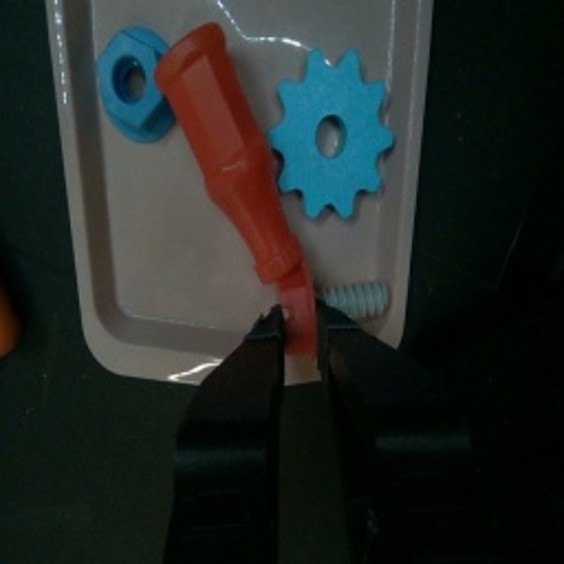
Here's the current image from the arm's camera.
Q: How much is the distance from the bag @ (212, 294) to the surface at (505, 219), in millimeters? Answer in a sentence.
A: I can't tell, because I don't see any bag.
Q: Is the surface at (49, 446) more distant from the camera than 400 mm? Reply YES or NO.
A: NO
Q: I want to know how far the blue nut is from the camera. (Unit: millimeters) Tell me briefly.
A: 144 mm from the camera.
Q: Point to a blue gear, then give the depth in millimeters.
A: (331, 137), 153 mm
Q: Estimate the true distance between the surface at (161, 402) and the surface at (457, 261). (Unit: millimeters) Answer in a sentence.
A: They're about 156 mm apart.
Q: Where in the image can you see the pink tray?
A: (131, 331)
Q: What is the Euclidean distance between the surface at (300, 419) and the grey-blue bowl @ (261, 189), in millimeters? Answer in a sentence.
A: I can't tell, because I don't see any grey-blue bowl.
